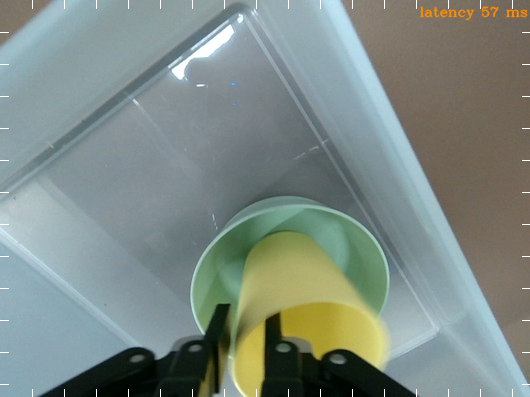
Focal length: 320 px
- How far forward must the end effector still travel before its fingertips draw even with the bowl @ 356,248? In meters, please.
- 0.052 metres forward.
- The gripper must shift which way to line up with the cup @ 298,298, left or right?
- I'd say right.
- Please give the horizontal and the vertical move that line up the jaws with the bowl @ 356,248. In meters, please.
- That's 0.069 metres right and 0.027 metres up.
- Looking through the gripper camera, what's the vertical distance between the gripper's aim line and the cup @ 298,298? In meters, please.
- 0.022 metres up in the tool frame.
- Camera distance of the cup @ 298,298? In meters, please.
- It's about 0.140 metres away.
